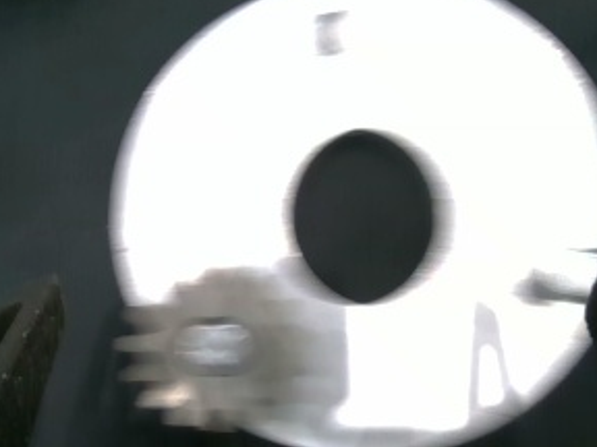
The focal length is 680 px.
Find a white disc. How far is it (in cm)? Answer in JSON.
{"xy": [394, 54], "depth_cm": 19.1}
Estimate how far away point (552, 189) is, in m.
0.19
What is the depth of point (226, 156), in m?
0.19
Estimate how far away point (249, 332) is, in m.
0.17
